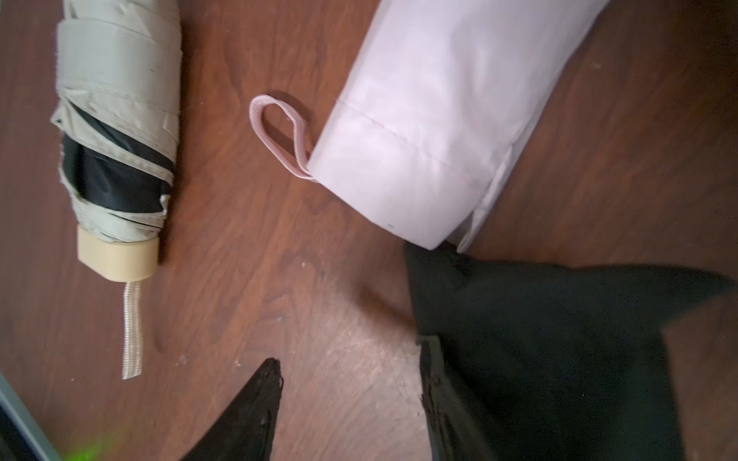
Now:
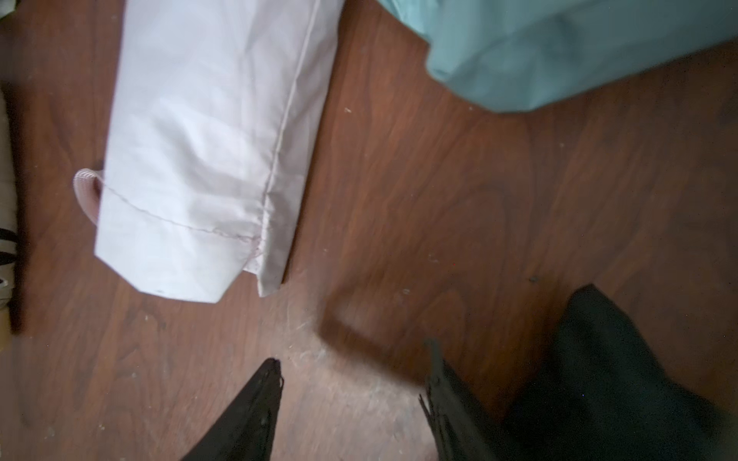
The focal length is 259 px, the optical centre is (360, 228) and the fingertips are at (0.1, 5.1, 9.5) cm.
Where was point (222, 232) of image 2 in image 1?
[467, 175]
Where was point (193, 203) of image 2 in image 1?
[457, 138]
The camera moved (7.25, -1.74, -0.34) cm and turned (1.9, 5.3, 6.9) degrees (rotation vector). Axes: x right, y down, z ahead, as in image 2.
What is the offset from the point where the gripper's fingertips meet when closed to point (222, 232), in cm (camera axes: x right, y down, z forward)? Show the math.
In image 1: (467, 175)
Lens distortion: small
With the camera's turn undone = (467, 175) rotated by (-1.9, -5.3, -6.9) degrees = (433, 175)
Shift in x = 433 - 222 = 211 px
Pixels from centre = 433 - 360 = 73 px
Depth = (focal length * move right - pixels from centre * move ahead) / shift = (259 * 7.25 - 73 * (-0.34)) / 211 = (1877.75 - (-24.82)) / 211 = 1902.57 / 211 = 9.0 cm
Right of the camera = (x - centre x) * depth / focal length = (222 - 360) * 9.0 / 259 = -4.8 cm
Down from the camera = (y - centre y) * depth / focal length = (232 - 228) * 9.0 / 259 = 0.1 cm
Offset = (right, down, depth) - fingertips = (-4.8, 0.1, 9.0) - (0.1, 5.1, 9.5) = (-4.9, -5.0, -0.5) cm
Would closing now pinch that exact spot? no
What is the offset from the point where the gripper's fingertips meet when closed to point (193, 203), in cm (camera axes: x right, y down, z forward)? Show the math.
In image 1: (457, 138)
Lens distortion: small
With the camera's turn undone = (457, 138) rotated by (-1.9, -5.3, -6.9) degrees = (419, 141)
Shift in x = 419 - 193 = 226 px
Pixels from centre = 419 - 360 = 59 px
Depth = (focal length * move right - pixels from centre * move ahead) / shift = (259 * 7.25 - 59 * (-0.34)) / 226 = (1877.75 - (-20.06)) / 226 = 1897.81 / 226 = 8.4 cm
Right of the camera = (x - centre x) * depth / focal length = (193 - 360) * 8.4 / 259 = -5.4 cm
Down from the camera = (y - centre y) * depth / focal length = (203 - 228) * 8.4 / 259 = -0.8 cm
Offset = (right, down, depth) - fingertips = (-5.4, -0.8, 8.4) - (0.1, 5.1, 9.5) = (-5.5, -5.9, -1.1) cm
Would closing now pinch that exact spot? no
